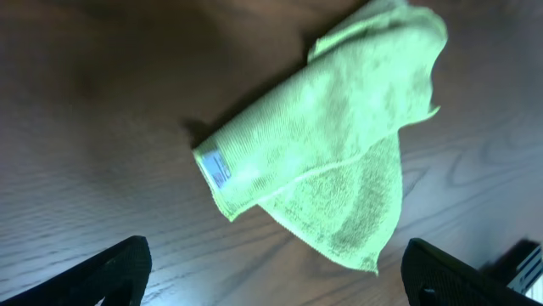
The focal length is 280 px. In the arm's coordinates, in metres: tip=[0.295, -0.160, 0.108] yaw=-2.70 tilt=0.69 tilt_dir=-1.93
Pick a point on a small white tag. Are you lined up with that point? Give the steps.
Small white tag: at (214, 164)
Going straight down, the gripper lands at: (188, 199)
Gap right in the image ≈ 0.012 m
Gap up in the image ≈ 0.026 m
Image right, in the arm's axes = (cos(yaw), sin(yaw)) = (cos(-2.70), sin(-2.70)) = (-0.904, -0.427)
Image up, in the arm's axes = (-sin(yaw), cos(yaw)) = (0.427, -0.904)
Move = gap right * image right + gap up * image up = 0.012 * (-0.904, -0.427) + 0.026 * (0.427, -0.904) = (0.000, -0.029) m
Target = tip + move = (0.295, -0.160) + (0.000, -0.029) = (0.295, -0.189) m
Distance to move = sqrt(0.000^2 + (-0.029)^2) = 0.029 m
Lined up (within 0.02 m)? 0.029 >= 0.02, so no
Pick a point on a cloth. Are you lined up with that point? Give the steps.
Cloth: at (300, 158)
Going straight down, the gripper lands at: (188, 199)
Gap right in the image ≈ 0.087 m
Gap up in the image ≈ 0.030 m
Image right, in the arm's axes = (cos(yaw), sin(yaw)) = (cos(-2.70), sin(-2.70)) = (-0.904, -0.427)
Image up, in the arm's axes = (-sin(yaw), cos(yaw)) = (0.427, -0.904)
Move = gap right * image right + gap up * image up = 0.087 * (-0.904, -0.427) + 0.030 * (0.427, -0.904) = (-0.066, -0.064) m
Target = tip + move = (0.295, -0.160) + (-0.066, -0.064) = (0.229, -0.224) m
Distance to move = sqrt((-0.066)^2 + (-0.064)^2) = 0.092 m
Lined up (within 0.02 m)? 0.092 >= 0.02, so no
